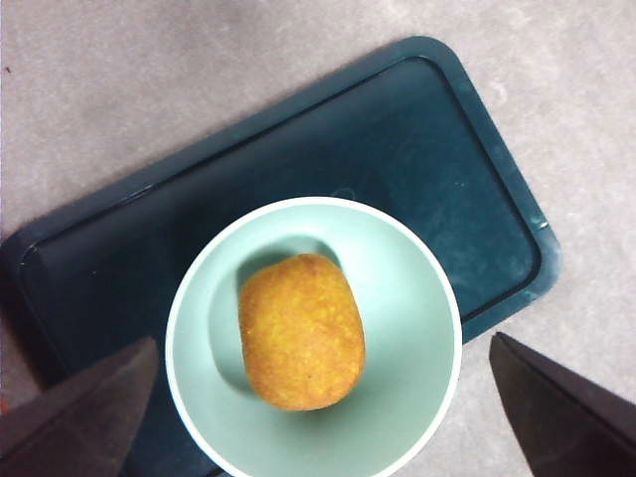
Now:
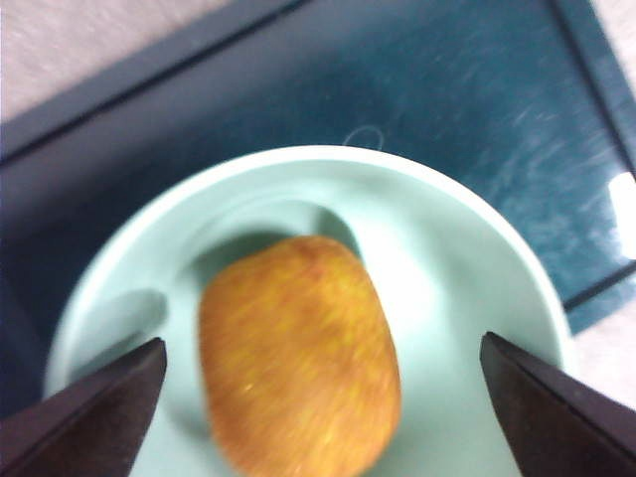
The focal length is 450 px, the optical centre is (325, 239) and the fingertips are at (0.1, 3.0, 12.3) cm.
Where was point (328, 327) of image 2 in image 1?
[320, 302]
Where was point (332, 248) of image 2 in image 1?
[322, 259]
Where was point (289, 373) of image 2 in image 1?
[297, 329]
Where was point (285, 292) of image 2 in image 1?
[294, 282]
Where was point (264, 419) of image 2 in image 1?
[281, 359]
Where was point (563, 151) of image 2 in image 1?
[474, 205]
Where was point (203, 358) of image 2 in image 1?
[242, 325]
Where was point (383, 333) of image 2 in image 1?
[353, 310]
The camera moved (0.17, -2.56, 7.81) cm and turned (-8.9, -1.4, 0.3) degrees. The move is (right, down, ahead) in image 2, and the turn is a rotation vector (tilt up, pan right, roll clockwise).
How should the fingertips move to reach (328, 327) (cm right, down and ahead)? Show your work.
In image 1: (320, 302)
Lens distortion: small
Without the rotation = (320, 302) rotated by (8.9, 1.4, -0.3) degrees = (331, 232)
Shift in y = 232 - 327 = -95 px
Pixels from centre = 232 - 239 = -7 px
Depth = (focal length * move down - pixels from centre * move ahead) / shift = (450 * (-2.56) - (-7) * 7.81) / (-95) = (-1152 - (-54.67)) / (-95) = -1097.33 / (-95) = 11.6 cm
Right of the camera = (x - centre x) * depth / focal length = (328 - 325) * 11.6 / 450 = 0.1 cm
Down from the camera = (y - centre y) * depth / focal length = (327 - 239) * 11.6 / 450 = 2.3 cm
Offset = (right, down, depth) - fingertips = (0.1, 2.3, 11.6) - (0.1, 3.0, 12.3) = (0.0, -0.7, -0.7) cm
Between the fingers? yes
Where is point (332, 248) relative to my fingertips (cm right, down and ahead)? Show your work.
In image 1: (322, 259)
Lens distortion: small
Without the rotation = (322, 259) rotated by (8.9, 1.4, -0.3) degrees = (333, 189)
Shift in y = 189 - 248 = -59 px
Pixels from centre = 189 - 239 = -50 px
Depth = (focal length * move down - pixels from centre * move ahead) / shift = (450 * (-2.56) - (-50) * 7.81) / (-59) = (-1152 - (-390.5)) / (-59) = -761.5 / (-59) = 12.9 cm
Right of the camera = (x - centre x) * depth / focal length = (332 - 325) * 12.9 / 450 = 0.2 cm
Down from the camera = (y - centre y) * depth / focal length = (248 - 239) * 12.9 / 450 = 0.3 cm
Offset = (right, down, depth) - fingertips = (0.2, 0.3, 12.9) - (0.1, 3.0, 12.3) = (0.1, -2.7, 0.6) cm
Between the fingers? no
